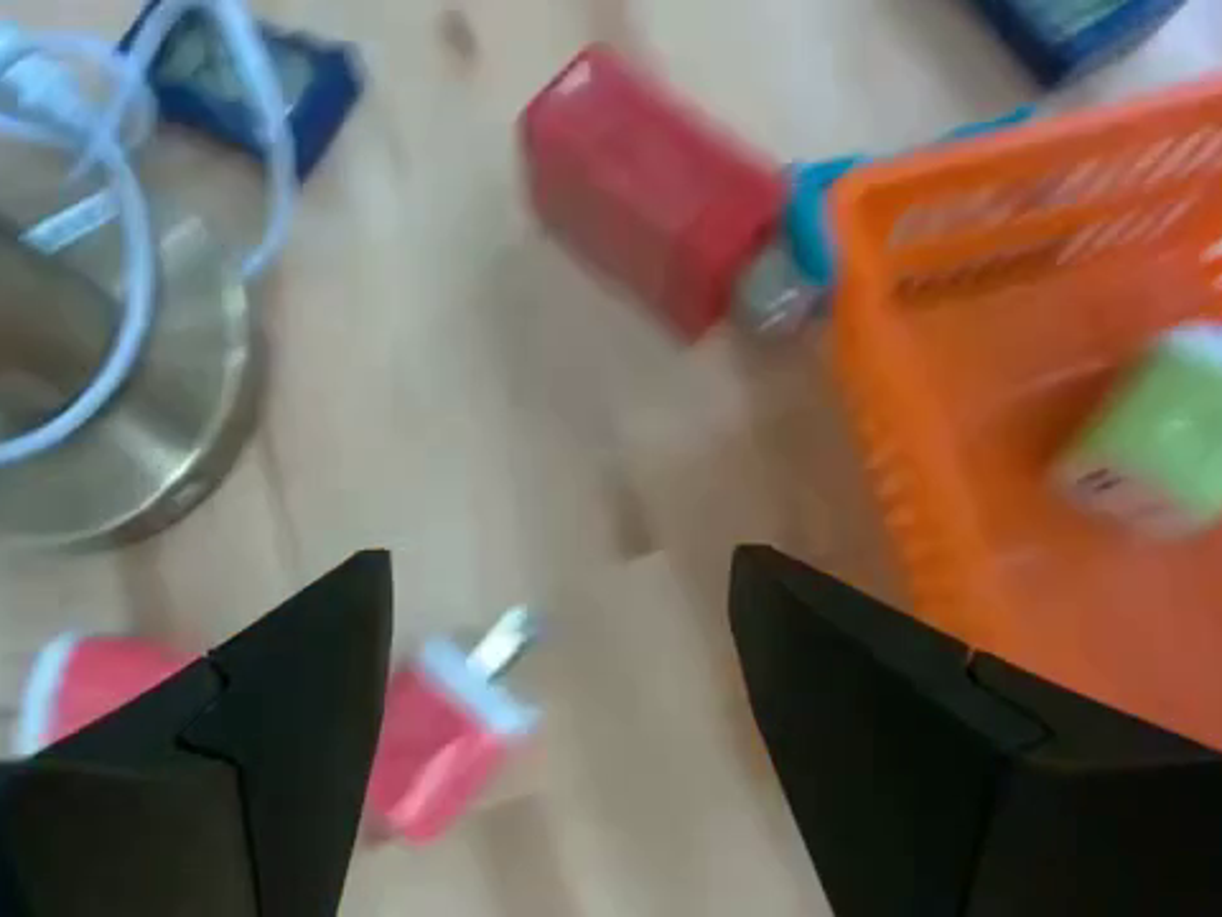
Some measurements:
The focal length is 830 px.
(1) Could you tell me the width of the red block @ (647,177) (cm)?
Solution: Best guess: 5.8 cm.
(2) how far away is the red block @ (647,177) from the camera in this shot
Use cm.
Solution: Its depth is about 17.6 cm.
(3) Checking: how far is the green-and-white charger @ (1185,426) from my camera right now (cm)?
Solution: Somewhere near 16.7 cm.
